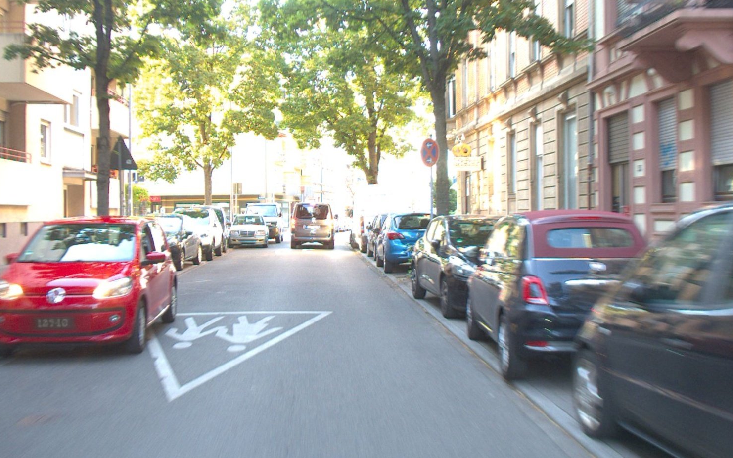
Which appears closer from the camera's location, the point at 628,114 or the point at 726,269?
the point at 726,269

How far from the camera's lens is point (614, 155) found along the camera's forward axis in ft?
59.9

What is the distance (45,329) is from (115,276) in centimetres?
87

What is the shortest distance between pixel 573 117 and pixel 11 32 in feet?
52.4

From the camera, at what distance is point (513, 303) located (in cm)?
720

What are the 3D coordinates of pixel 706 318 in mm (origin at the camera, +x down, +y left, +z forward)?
(425, -1702, 4096)

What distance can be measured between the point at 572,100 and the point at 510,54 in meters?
7.12

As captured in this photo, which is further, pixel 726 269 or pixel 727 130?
pixel 727 130

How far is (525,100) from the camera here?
79.8 feet

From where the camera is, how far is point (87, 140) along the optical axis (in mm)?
28858

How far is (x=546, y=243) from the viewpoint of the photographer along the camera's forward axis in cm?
739

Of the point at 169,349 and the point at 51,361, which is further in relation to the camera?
the point at 169,349

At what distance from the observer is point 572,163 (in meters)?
21.8

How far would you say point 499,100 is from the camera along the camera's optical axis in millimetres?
28301

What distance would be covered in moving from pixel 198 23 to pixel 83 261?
32.6 ft

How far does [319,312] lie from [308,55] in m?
24.6

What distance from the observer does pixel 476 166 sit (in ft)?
101

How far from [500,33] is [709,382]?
11.8 meters

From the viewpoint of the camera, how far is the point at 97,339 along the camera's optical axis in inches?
324

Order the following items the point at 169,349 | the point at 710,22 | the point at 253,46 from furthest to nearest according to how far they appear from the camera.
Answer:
the point at 253,46 > the point at 710,22 > the point at 169,349

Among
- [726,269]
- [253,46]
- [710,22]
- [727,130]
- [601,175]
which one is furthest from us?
[253,46]

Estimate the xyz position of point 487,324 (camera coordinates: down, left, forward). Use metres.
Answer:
(1.04, -1.38, 9.20)

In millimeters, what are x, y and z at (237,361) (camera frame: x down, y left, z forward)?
(1303, 1325, 8202)
